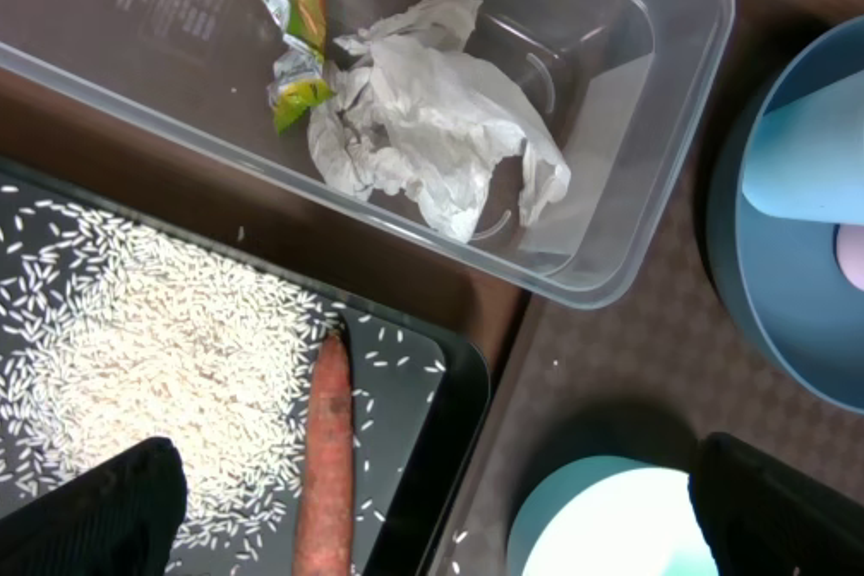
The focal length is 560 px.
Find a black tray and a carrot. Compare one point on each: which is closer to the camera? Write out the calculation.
Black tray: at (446, 371), depth ~ 27.7 cm
Carrot: at (330, 458), depth ~ 24.5 cm
Comparison: 24.5 < 27.7
Closer: carrot
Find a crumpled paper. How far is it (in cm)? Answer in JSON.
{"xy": [429, 115], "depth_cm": 21.4}
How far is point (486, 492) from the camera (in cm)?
28.4
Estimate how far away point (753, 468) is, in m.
0.08
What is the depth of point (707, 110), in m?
0.30
